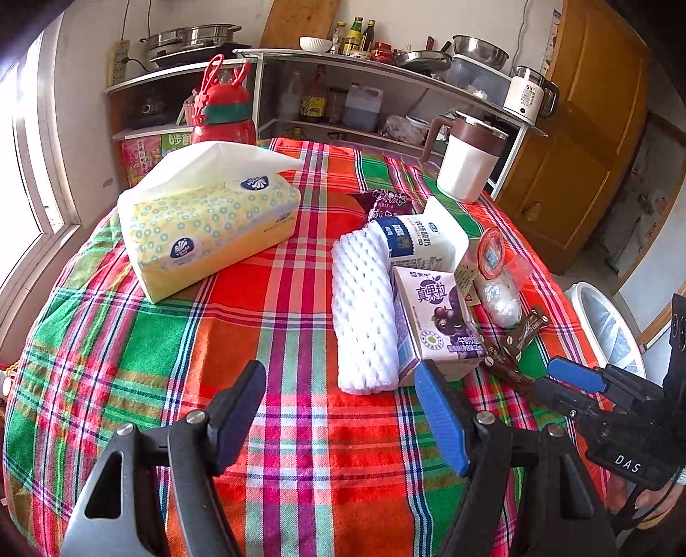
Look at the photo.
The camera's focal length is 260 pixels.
### Which sits further from the lens, the point at (467, 271) or the point at (383, 306)?
point at (467, 271)

### Determine whether the point at (251, 252) is positioned farther from the camera than the point at (137, 208).
yes

### Find the distance between the point at (157, 407) and the camera. Use inches.
4.4

